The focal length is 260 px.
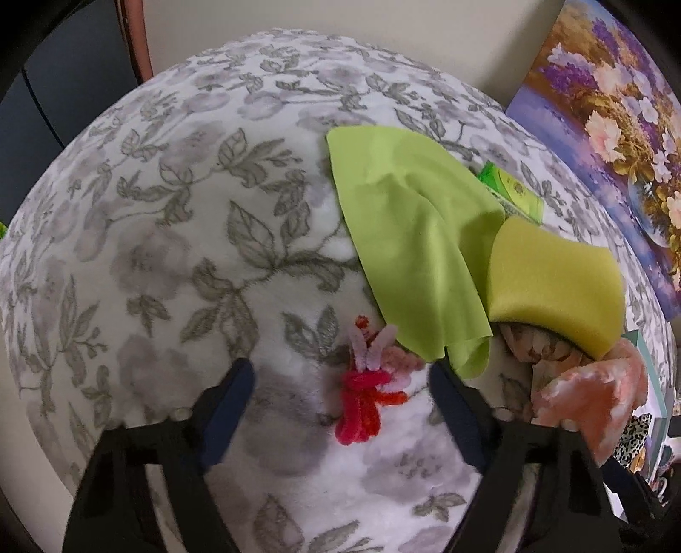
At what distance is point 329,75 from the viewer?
0.24 m

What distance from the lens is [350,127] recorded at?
0.16 m

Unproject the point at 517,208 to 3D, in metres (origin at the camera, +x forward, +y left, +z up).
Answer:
(0.159, -0.136, 0.064)

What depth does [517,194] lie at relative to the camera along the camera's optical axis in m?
0.16

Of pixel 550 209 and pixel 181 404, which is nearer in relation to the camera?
pixel 181 404

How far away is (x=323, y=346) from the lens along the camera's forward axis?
0.14 meters

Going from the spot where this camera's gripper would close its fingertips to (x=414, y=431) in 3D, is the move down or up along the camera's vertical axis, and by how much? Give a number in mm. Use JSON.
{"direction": "down", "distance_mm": 42}

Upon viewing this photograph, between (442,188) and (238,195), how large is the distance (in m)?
0.14

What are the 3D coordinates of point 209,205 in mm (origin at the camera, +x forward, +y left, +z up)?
(157, 90, 60)

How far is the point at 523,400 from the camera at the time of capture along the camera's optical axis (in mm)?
135

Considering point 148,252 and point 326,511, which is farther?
point 148,252

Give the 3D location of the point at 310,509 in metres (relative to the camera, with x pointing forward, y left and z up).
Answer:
(0.104, 0.015, -0.117)

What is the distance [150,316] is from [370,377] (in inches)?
5.19

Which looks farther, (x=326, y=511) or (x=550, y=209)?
(x=550, y=209)

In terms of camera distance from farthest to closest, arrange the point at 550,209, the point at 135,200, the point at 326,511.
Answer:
the point at 550,209 → the point at 135,200 → the point at 326,511

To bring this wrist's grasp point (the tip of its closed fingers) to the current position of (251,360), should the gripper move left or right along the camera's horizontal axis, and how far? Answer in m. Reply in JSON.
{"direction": "left", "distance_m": 0.046}

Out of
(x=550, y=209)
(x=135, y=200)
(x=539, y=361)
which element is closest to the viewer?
(x=539, y=361)

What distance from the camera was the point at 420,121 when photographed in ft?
0.72

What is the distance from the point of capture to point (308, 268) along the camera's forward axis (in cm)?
15.0

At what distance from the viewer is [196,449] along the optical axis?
0.187 ft

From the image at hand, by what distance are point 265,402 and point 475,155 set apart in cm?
27.7

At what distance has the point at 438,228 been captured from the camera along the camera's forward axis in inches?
5.72

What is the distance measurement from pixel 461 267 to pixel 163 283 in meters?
0.18

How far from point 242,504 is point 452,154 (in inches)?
12.27

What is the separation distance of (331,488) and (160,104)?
415mm

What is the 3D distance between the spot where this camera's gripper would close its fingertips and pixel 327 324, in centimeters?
2.1

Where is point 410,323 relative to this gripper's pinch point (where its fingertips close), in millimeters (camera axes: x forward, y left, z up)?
(5, -38, 18)
